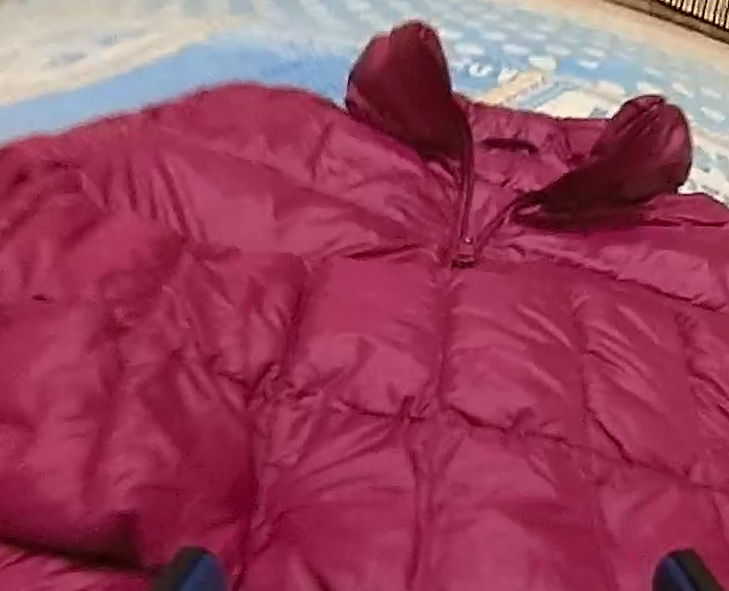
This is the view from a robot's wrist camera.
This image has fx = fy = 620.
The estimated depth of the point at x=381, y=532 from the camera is 0.127 meters.
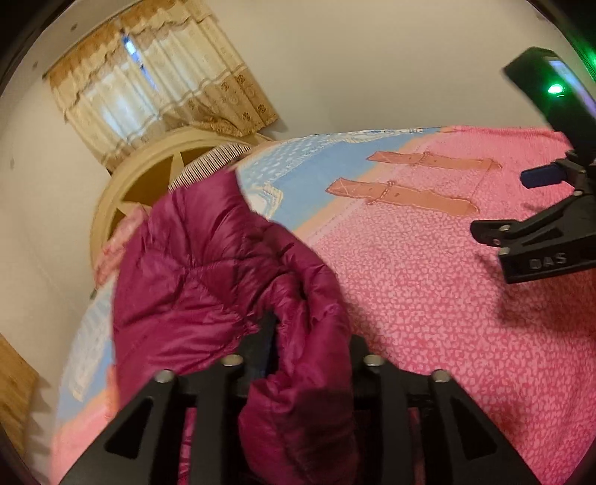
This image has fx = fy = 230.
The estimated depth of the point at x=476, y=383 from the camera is 0.094 meters.
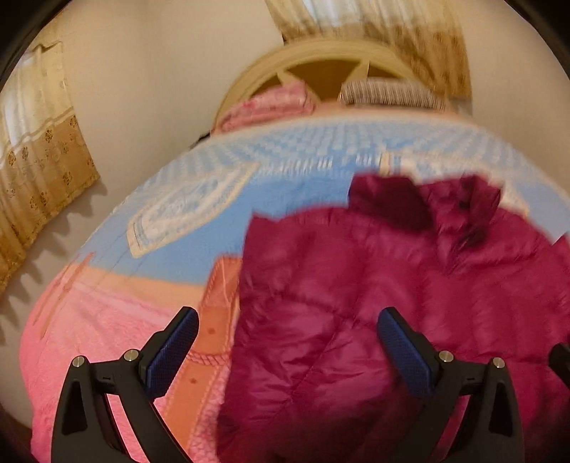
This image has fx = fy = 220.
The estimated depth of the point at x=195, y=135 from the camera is 1.607 meters.
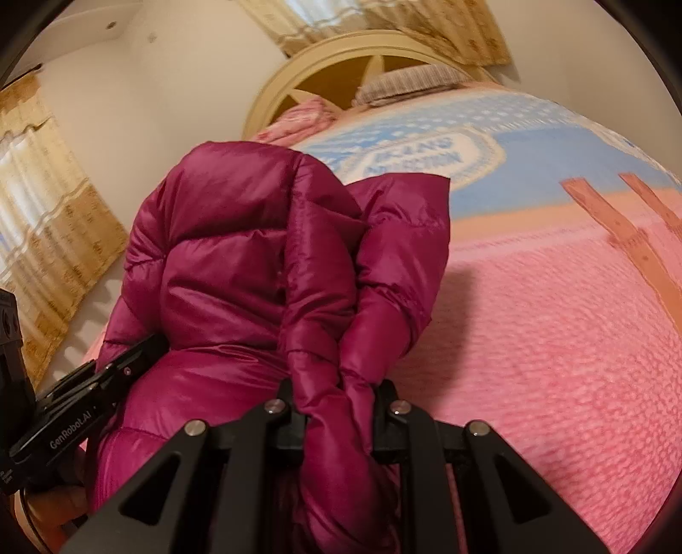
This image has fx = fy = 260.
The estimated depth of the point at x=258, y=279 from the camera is 0.114 meters.
